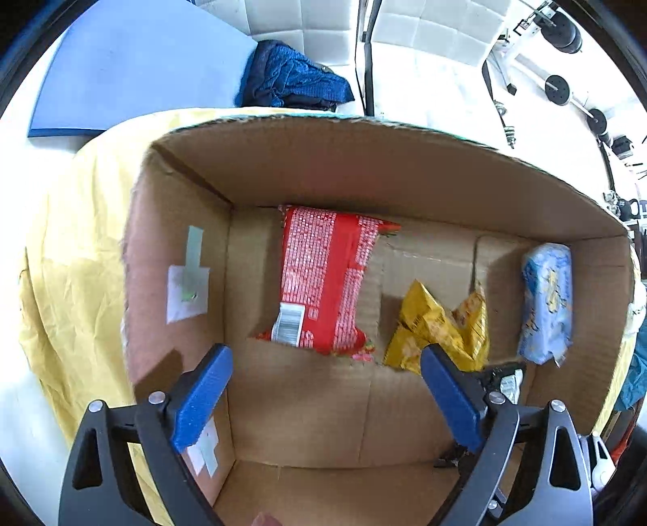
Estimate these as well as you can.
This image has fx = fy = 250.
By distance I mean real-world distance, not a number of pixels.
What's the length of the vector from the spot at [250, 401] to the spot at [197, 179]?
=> 16.8 centimetres
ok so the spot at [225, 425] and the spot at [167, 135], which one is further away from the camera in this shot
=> the spot at [225, 425]
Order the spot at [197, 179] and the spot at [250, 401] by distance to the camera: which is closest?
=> the spot at [197, 179]
